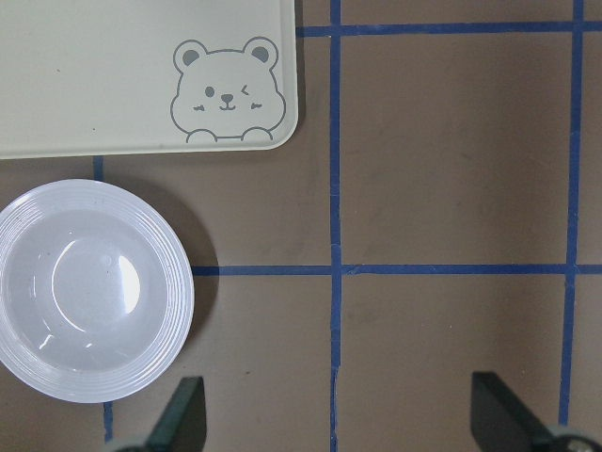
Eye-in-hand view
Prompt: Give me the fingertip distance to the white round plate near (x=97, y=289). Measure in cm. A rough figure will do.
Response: Looks like 37 cm.

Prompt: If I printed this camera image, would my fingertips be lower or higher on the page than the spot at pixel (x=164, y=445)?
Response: The fingertips are higher in the camera image.

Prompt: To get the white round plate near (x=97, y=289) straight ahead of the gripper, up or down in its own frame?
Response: It's down in the gripper's frame.

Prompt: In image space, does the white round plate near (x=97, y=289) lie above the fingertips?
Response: Yes.

